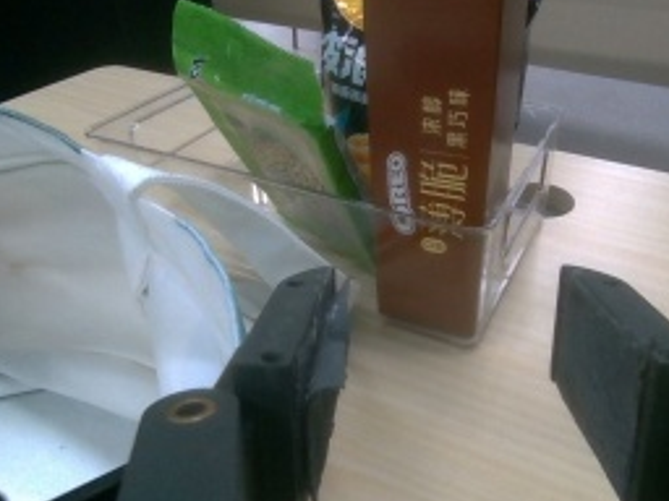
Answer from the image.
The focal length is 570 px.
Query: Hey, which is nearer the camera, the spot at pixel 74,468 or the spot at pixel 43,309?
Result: the spot at pixel 74,468
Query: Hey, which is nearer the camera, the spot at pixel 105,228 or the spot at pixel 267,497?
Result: the spot at pixel 267,497
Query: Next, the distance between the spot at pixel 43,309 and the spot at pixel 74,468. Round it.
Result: approximately 10 cm
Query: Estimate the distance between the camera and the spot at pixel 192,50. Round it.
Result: approximately 29 cm
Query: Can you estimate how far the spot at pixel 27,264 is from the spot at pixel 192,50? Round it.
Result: approximately 15 cm
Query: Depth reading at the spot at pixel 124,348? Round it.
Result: approximately 30 cm
